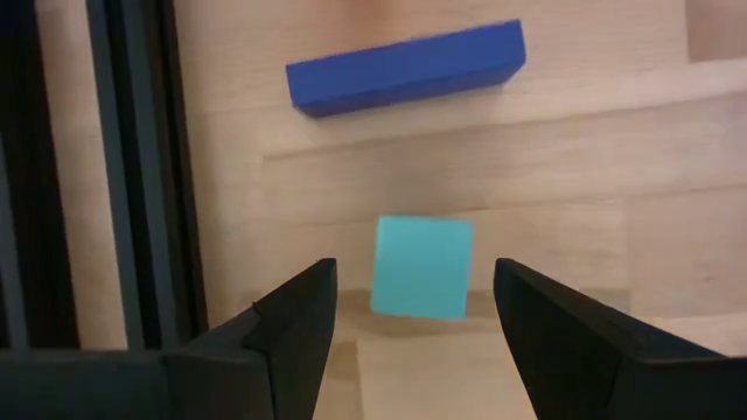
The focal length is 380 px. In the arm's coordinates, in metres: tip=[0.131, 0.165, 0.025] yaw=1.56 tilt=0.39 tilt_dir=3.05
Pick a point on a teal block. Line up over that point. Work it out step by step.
Teal block: pixel (423, 267)
Spot straight below the gripper: (408, 275)
Gap right in the picture ≈ 0.004 m
Gap up in the picture ≈ 0.003 m
Picture right, in the arm's axes = (cos(yaw), sin(yaw)) = (cos(1.56), sin(1.56)) = (0.011, 1.000)
Picture up, in the arm's axes = (-sin(yaw), cos(yaw)) = (-1.000, 0.011)
Move = gap right × picture right + gap up × picture up = 0.004 × (0.011, 1.000) + 0.003 × (-1.000, 0.011) = (-0.003, 0.004) m
New position = tip + move = (0.131, 0.165) + (-0.003, 0.004) = (0.128, 0.169) m
Length of the move = √((-0.003)² + 0.004²) = 0.005 m
Lined up to begin with (within 0.02 m)? 0.005 < 0.02, so yes
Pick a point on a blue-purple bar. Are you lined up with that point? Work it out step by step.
Blue-purple bar: pixel (406, 68)
Spot straight below the gripper: (408, 275)
Gap right in the picture ≈ 0.000 m
Gap up in the picture ≈ 0.067 m
Picture right, in the arm's axes = (cos(yaw), sin(yaw)) = (cos(1.56), sin(1.56)) = (0.011, 1.000)
Picture up, in the arm's axes = (-sin(yaw), cos(yaw)) = (-1.000, 0.011)
Move = gap right × picture right + gap up × picture up = 0.000 × (0.011, 1.000) + 0.067 × (-1.000, 0.011) = (-0.067, 0.001) m
New position = tip + move = (0.131, 0.165) + (-0.067, 0.001) = (0.064, 0.166) m
Length of the move = √((-0.067)² + 0.001²) = 0.067 m
Lined up (within 0.02 m)? 0.067 ≥ 0.02, so no
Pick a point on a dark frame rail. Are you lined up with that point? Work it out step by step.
Dark frame rail: pixel (138, 175)
Spot straight below the gripper: (408, 275)
Gap right in the picture ≈ -0.090 m
Gap up in the picture ≈ 0.034 m
Picture right, in the arm's axes = (cos(yaw), sin(yaw)) = (cos(1.56), sin(1.56)) = (0.011, 1.000)
Picture up, in the arm's axes = (-sin(yaw), cos(yaw)) = (-1.000, 0.011)
Move = gap right × picture right + gap up × picture up = -0.090 × (0.011, 1.000) + 0.034 × (-1.000, 0.011) = (-0.035, -0.090) m
New position = tip + move = (0.131, 0.165) + (-0.035, -0.090) = (0.096, 0.075) m
Length of the move = √((-0.035)² + (-0.090)²) = 0.097 m
Lined up (within 0.02 m)? 0.097 ≥ 0.02, so no
